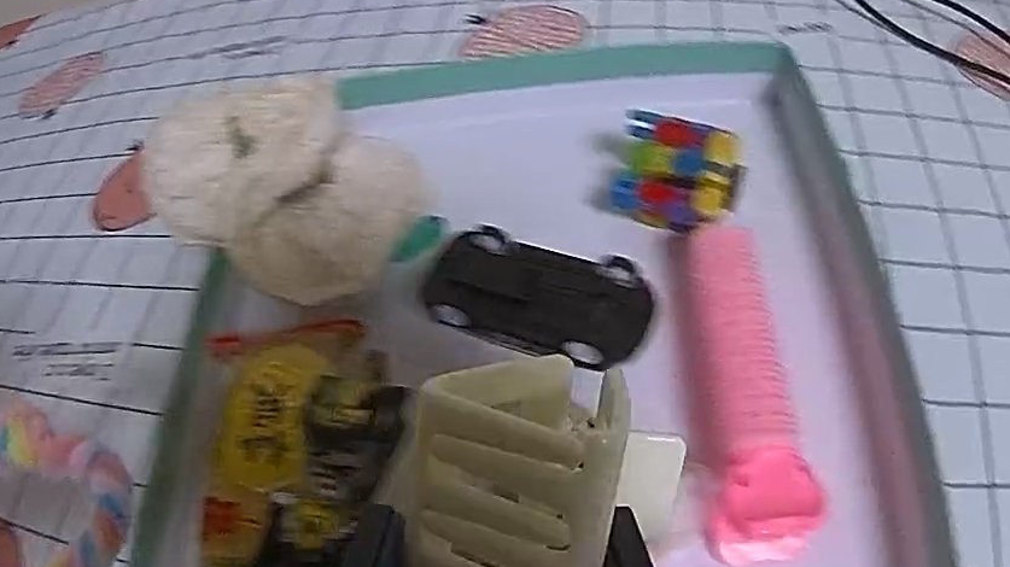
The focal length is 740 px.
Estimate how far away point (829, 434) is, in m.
0.214
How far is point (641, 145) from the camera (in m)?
0.256
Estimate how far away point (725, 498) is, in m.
0.182
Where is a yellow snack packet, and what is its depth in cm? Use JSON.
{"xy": [269, 436], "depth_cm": 21.6}
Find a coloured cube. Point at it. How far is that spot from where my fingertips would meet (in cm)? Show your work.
Where the fingertips would meet: pixel (492, 538), depth ≈ 12.9 cm
Coloured cube: pixel (678, 180), depth ≈ 24.5 cm
Ahead = object depth − fingertip depth = 24.5 − 12.9 = 11.6 cm
Right of the fingertips ≈ 6.5 cm
Down from the fingertips ≈ -8.9 cm
Total distance = √(ahead² + right² + down²) = √(11.6² + 6.5² + (-8.9)²) = 16.0 cm
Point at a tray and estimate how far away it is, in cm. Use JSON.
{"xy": [823, 192], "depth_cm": 25.2}
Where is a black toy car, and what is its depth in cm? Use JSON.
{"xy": [535, 294], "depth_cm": 23.0}
